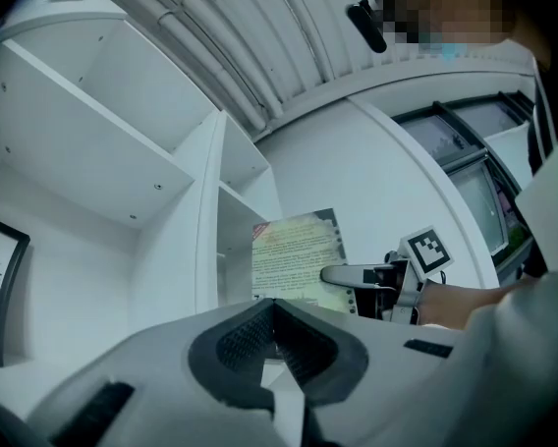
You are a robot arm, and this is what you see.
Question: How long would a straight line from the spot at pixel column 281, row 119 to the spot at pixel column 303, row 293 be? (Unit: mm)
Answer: 1403 mm

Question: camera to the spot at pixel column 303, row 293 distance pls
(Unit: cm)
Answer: 22.7 cm

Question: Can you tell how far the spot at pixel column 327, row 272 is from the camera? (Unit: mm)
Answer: 218 mm

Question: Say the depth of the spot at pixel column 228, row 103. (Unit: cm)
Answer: 80.1 cm

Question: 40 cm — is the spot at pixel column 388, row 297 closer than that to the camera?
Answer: yes

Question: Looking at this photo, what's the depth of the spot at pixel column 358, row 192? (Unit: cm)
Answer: 72.7 cm

